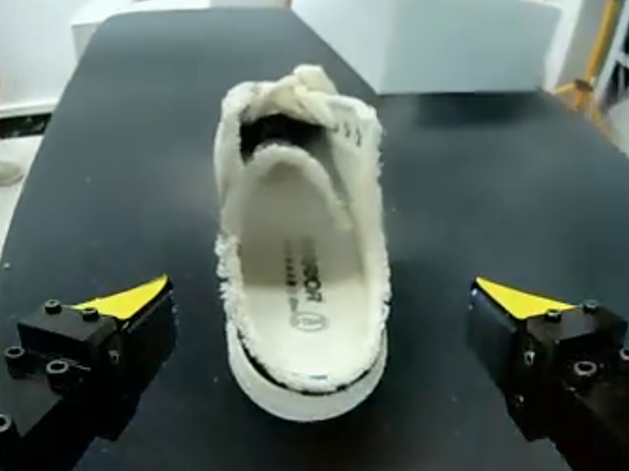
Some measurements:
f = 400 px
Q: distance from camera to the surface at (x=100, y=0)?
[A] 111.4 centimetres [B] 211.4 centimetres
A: A
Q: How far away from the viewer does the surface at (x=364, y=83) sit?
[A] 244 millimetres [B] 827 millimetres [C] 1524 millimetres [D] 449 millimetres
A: D
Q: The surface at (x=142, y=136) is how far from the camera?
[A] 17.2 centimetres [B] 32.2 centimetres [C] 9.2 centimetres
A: B
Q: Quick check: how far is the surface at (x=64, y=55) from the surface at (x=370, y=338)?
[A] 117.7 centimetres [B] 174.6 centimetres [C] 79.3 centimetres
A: B
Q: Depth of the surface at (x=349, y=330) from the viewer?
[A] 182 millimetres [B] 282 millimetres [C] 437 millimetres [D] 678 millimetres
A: A
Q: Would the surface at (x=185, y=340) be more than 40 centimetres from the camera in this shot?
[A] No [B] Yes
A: A
